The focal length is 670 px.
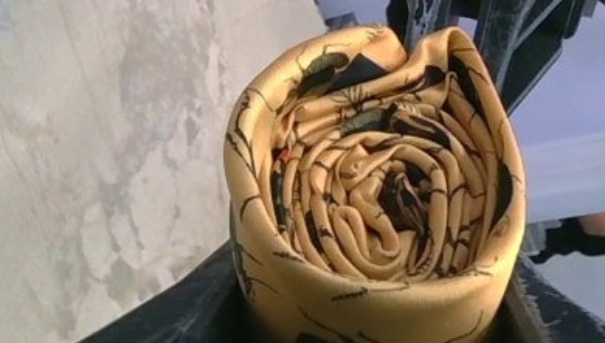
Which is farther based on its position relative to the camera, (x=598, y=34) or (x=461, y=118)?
(x=598, y=34)

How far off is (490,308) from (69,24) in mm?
379

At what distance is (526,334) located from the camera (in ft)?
0.273

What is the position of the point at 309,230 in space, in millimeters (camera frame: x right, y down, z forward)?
(2, 10, 113)

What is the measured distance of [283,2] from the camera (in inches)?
26.08

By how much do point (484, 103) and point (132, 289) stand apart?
36.0cm

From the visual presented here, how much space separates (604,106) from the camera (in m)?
0.760

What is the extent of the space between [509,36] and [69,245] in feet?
1.032

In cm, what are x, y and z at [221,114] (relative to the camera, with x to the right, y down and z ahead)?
(-6.2, -4.6, 54.9)

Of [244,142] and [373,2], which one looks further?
[373,2]

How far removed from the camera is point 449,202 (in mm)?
113

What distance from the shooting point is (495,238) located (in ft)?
0.332

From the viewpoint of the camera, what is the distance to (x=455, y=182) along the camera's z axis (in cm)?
11.5

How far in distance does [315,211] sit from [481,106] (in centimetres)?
3.7

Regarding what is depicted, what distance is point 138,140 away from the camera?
1.522 feet

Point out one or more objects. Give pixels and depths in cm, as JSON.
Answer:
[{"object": "roll", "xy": [376, 202], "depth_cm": 11.6}]

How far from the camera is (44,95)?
0.400 meters

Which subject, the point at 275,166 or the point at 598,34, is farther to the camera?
the point at 598,34
